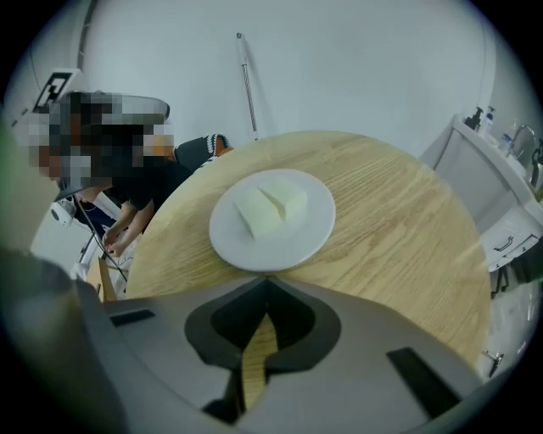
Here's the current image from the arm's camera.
Between the surface at (187, 133) and the surface at (243, 104), what's closest to the camera? Format: JSON
Answer: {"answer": "surface at (243, 104)"}
How far into the scene is the surface at (170, 145), counting from the camera (metres)? Format: JSON
Answer: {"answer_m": 0.919}
Estimate how far from the lens the surface at (228, 136) is. Give it in metres. Format: JSON
Answer: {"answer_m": 0.756}
